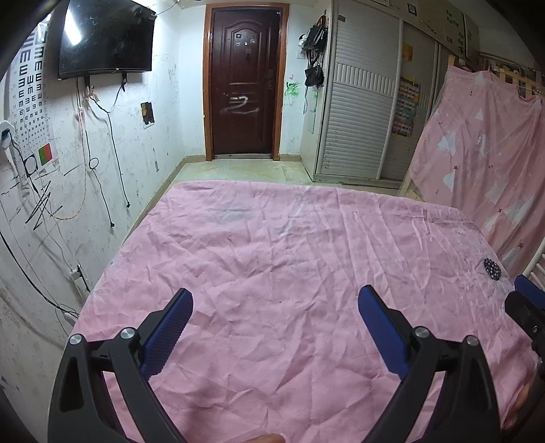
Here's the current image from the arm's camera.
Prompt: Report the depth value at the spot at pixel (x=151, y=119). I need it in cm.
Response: I'd say 136.6 centimetres.

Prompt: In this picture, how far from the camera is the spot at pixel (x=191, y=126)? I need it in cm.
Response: It's roughly 214.5 centimetres from the lens.

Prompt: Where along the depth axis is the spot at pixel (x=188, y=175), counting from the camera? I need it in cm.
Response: 210.3 centimetres.

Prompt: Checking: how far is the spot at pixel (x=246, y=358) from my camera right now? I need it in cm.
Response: Around 12.5 centimetres.

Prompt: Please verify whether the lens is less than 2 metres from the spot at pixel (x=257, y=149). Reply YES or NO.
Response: NO

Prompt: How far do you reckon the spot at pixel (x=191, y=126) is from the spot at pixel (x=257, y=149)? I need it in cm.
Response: Best guess: 87.7 centimetres.

